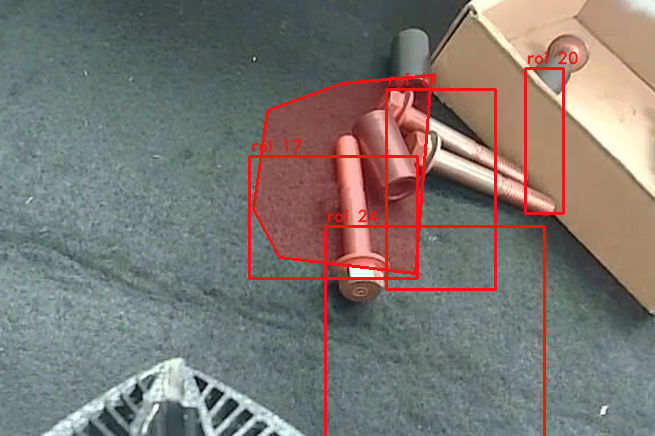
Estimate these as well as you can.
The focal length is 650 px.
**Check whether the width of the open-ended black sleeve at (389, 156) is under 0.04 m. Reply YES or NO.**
YES

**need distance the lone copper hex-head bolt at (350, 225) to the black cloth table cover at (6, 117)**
The vector from the lone copper hex-head bolt at (350, 225) to the black cloth table cover at (6, 117) has a length of 0.126 m.

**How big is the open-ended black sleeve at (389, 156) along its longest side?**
End to end, the open-ended black sleeve at (389, 156) spans about 0.037 m.

